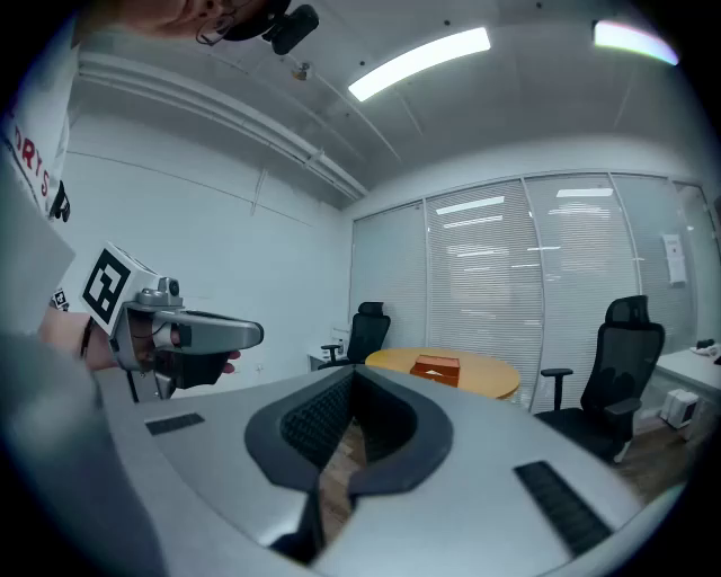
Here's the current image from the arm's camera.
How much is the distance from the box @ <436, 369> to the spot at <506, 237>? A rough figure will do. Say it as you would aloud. Five feet
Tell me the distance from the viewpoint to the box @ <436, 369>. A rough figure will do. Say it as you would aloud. Three feet
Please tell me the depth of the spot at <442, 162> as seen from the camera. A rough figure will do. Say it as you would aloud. Six feet
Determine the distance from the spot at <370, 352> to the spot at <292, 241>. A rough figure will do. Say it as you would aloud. Five feet
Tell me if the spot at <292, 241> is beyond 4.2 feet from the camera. Yes
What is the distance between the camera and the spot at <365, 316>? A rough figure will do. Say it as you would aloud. Seven feet
